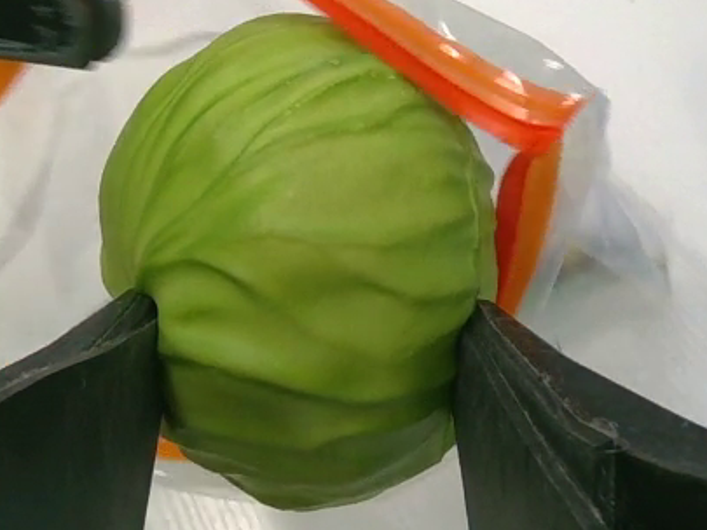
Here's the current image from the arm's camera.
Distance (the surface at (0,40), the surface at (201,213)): 73 mm
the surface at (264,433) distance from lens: 123 mm
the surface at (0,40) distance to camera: 156 mm
